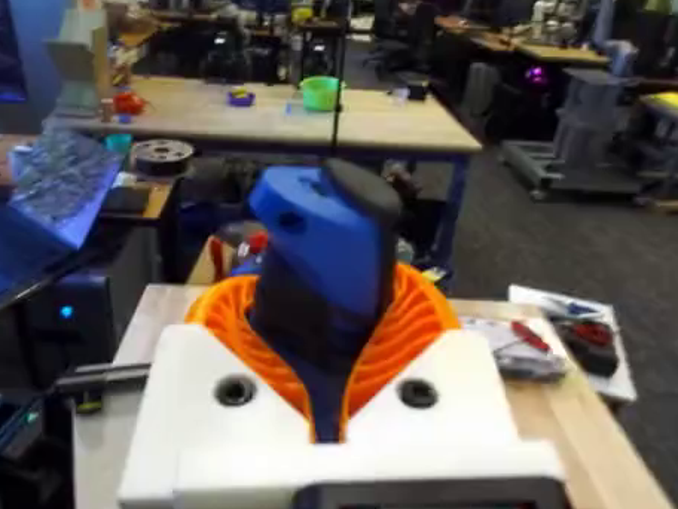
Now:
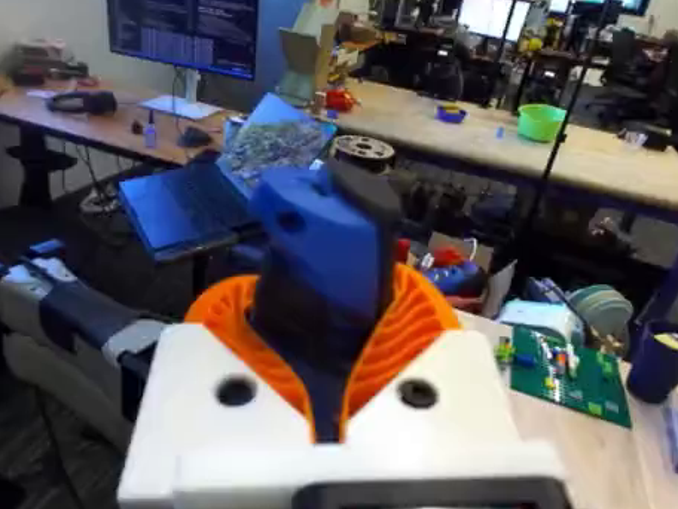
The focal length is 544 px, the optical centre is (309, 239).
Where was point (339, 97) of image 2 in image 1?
[127, 100]
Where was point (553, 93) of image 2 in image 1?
[327, 64]
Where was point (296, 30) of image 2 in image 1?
[63, 39]
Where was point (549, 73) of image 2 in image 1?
[319, 47]
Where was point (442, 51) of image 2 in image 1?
[219, 39]
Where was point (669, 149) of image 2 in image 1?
[428, 97]
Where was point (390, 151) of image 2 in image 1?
[189, 149]
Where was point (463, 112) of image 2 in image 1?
[251, 95]
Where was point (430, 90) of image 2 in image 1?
[217, 74]
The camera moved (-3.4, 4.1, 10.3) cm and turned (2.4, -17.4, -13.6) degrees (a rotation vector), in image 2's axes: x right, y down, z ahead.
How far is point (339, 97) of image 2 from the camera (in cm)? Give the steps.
Match in image 1: (127, 100)
Lens distortion: small
With the camera's turn undone = (127, 100) rotated by (-2.4, 17.4, 13.6) degrees = (331, 112)
Parallax in y = 112 - 97 = 15 px
Pixels from centre = 112 - 239 = -127 px
Depth = (focal length * move down - pixels from centre * move ahead) / parallax = (544 * 4.1 - (-127) * 10.3) / 15 = (2230.4 - (-1308.1)) / 15 = 3538.5 / 15 = 235.9 cm
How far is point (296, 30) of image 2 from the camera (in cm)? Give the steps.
Match in image 1: (63, 39)
Lens distortion: small
With the camera's turn undone = (63, 39) rotated by (-2.4, 17.4, 13.6) degrees = (289, 48)
Parallax in y = 48 - 30 = 18 px
Pixels from centre = 48 - 239 = -191 px
Depth = (focal length * move down - pixels from centre * move ahead) / parallax = (544 * 4.1 - (-191) * 10.3) / 18 = (2230.4 - (-1967.3)) / 18 = 4197.7 / 18 = 233.2 cm
